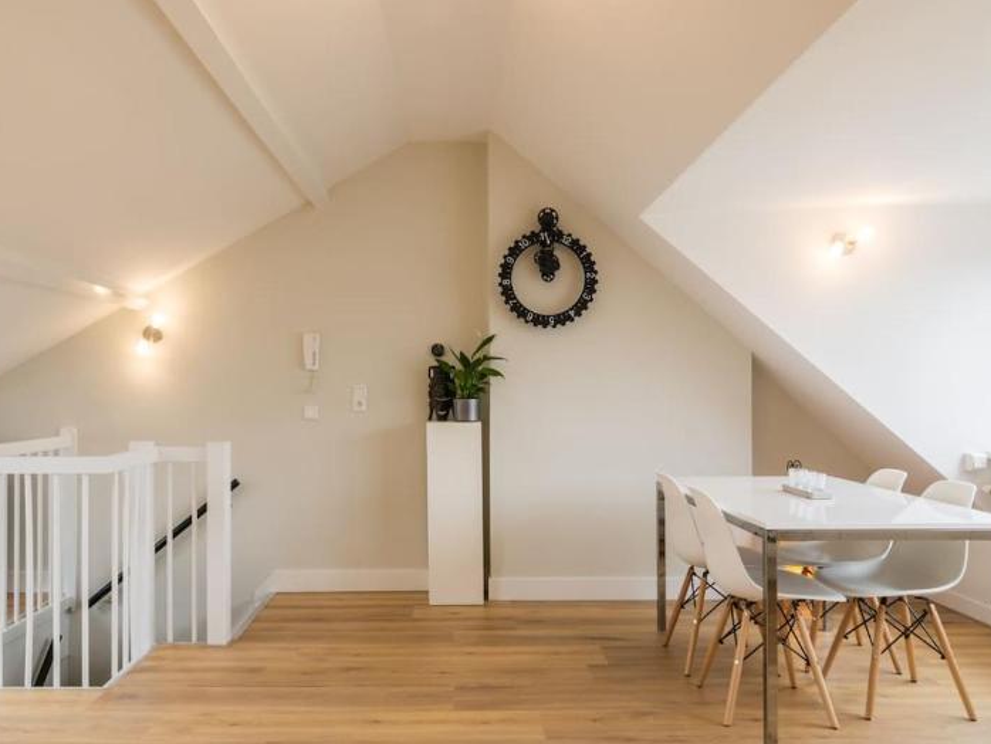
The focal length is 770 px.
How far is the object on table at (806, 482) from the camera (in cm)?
335.0
